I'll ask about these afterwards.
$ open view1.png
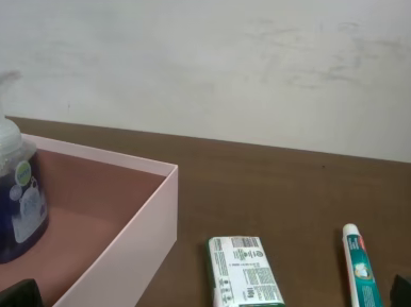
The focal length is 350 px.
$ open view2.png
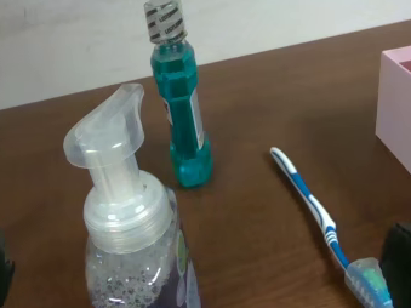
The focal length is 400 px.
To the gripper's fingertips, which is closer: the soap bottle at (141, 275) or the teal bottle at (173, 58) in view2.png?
the soap bottle

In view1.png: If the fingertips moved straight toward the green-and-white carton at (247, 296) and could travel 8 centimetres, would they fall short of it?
yes

